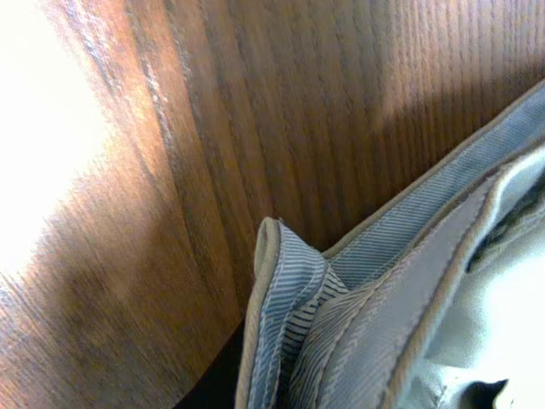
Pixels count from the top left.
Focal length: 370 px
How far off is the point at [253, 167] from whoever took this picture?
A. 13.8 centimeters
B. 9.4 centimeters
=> B
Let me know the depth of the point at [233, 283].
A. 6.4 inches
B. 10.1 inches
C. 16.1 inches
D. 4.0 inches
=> D
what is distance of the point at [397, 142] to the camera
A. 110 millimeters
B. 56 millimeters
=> A
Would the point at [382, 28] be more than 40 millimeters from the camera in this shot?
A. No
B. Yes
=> B
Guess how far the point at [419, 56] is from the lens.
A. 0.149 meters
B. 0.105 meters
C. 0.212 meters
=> B
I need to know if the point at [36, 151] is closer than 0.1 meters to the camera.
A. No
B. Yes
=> B
